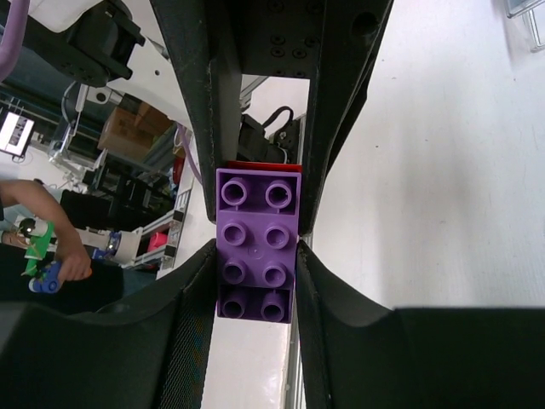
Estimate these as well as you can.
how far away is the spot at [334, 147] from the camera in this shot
15.0 centimeters, roughly.
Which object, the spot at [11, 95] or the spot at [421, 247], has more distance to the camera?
The spot at [11, 95] lies farther out.
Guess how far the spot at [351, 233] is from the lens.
The camera is 47.1 centimeters from the spot at [351, 233].
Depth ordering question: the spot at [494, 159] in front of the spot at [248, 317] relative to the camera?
No.
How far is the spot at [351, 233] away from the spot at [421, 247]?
Roughly 10.9 centimeters.
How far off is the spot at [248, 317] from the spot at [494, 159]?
Somewhere around 33.6 centimeters.
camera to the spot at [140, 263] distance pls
That's 109.0 centimeters.
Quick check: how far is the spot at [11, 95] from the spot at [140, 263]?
I'd say 405.4 centimeters.
